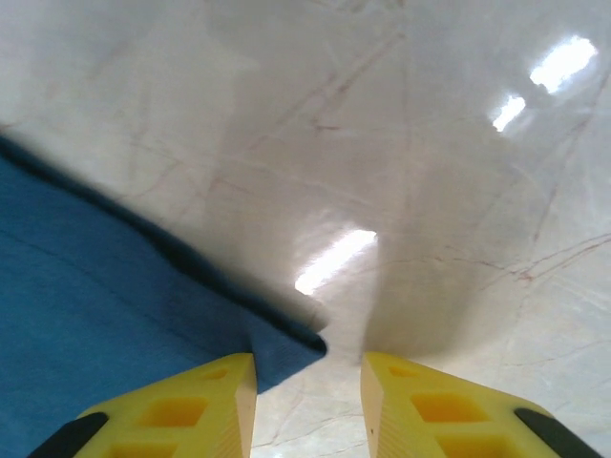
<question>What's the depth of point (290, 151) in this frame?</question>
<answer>approximately 65 millimetres</answer>
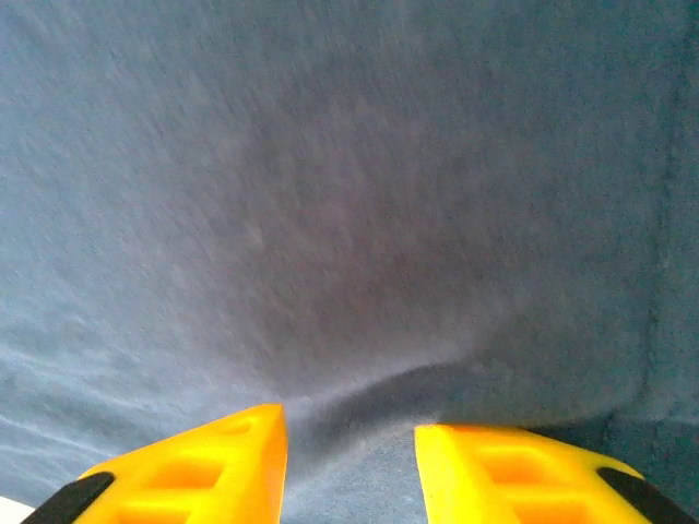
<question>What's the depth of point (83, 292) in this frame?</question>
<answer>approximately 108 millimetres</answer>
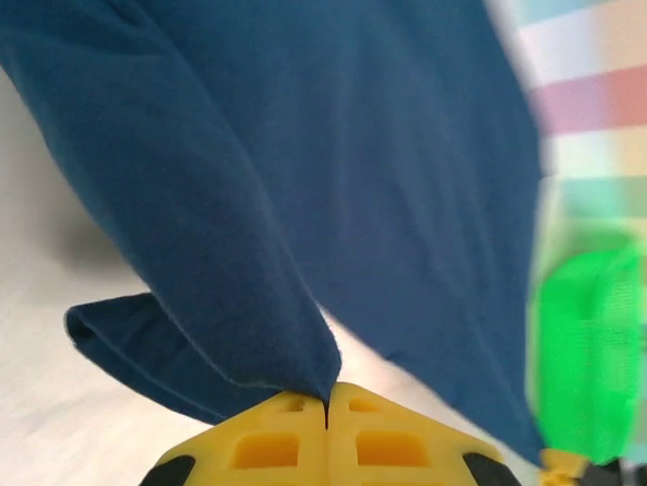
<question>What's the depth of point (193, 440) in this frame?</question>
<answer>approximately 68 millimetres</answer>
